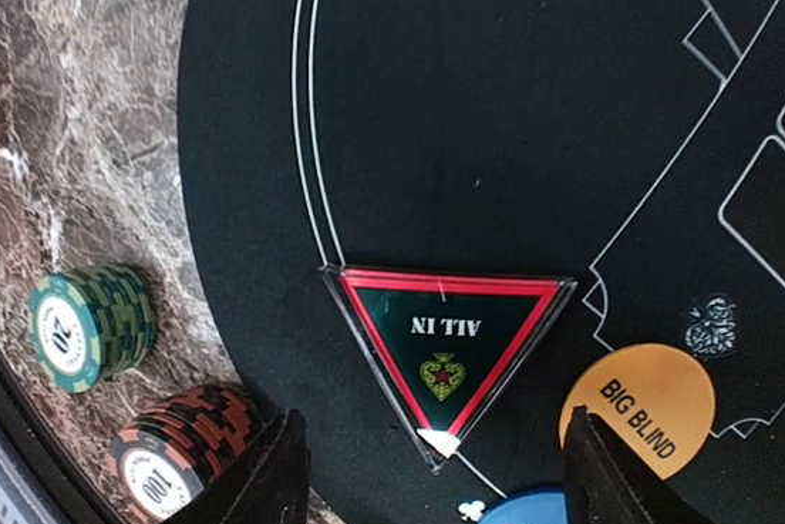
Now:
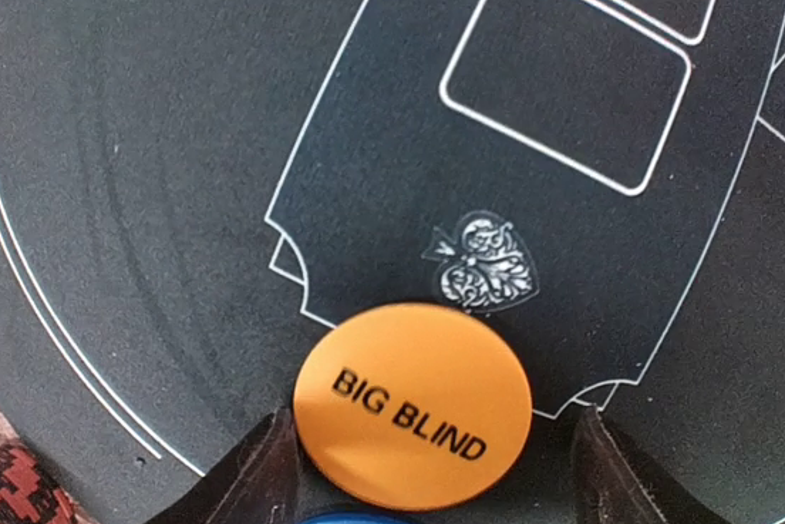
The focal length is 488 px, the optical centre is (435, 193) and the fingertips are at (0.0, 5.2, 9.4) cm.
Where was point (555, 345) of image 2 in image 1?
[735, 387]
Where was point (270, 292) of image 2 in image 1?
[576, 317]
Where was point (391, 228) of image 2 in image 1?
[668, 292]
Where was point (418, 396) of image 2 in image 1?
[650, 407]
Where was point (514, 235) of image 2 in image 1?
[734, 312]
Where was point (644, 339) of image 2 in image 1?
[781, 395]
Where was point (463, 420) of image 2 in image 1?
[668, 429]
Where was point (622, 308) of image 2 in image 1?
[776, 371]
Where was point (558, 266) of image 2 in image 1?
[751, 338]
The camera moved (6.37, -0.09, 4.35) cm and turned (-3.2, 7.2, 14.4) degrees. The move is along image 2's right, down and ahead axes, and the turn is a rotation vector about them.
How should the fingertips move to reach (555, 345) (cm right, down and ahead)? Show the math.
Same point in image 1: (735, 387)
Lens distortion: too large to triangulate
Depth ≈ 9.5 cm
Right of the camera ≈ 2.5 cm
Down from the camera ≈ 3.1 cm
Offset = (right, down, depth) - fingertips = (2.5, 3.1, 9.5) - (0.0, 5.2, 9.4) = (2.5, -2.1, 0.1) cm
Between the fingers? maybe
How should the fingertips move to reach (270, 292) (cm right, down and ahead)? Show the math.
Same point in image 1: (576, 317)
Lens distortion: too large to triangulate
Depth ≈ 9.4 cm
Right of the camera ≈ -3.4 cm
Down from the camera ≈ 2.0 cm
Offset = (right, down, depth) - fingertips = (-3.4, 2.0, 9.4) - (0.0, 5.2, 9.4) = (-3.4, -3.2, 0.0) cm
Between the fingers? no
